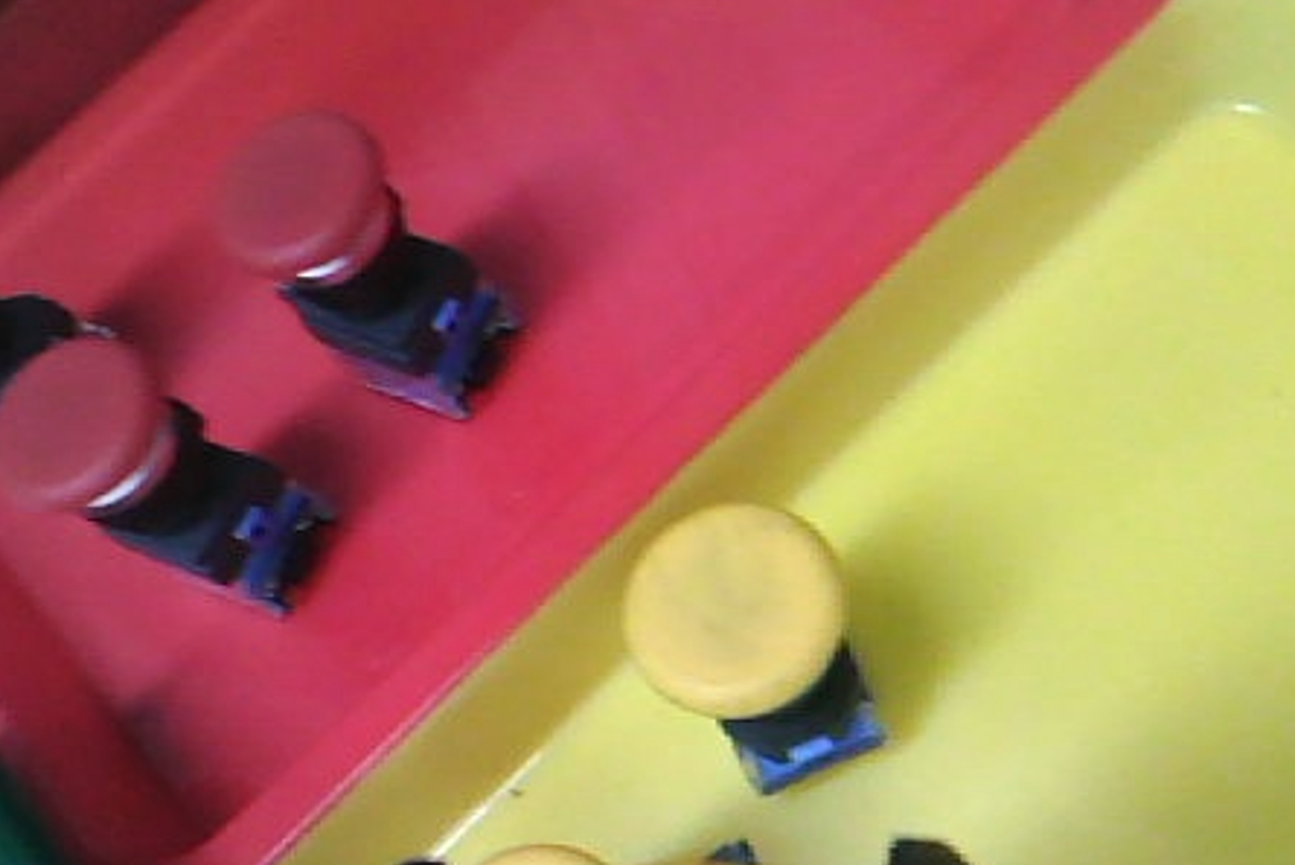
(1) Before I do anything, I need to know how wide the yellow button at (737, 592) is.
(A) 3.8 cm
(B) 15.5 cm
(C) 7.6 cm
Solution: A
(2) For this image, determine the depth of the yellow tray at (1197, 461).
(A) 16.0 cm
(B) 30.2 cm
Solution: B
(3) The red button at (304, 199): how wide?
(A) 3.6 cm
(B) 1.7 cm
Solution: A
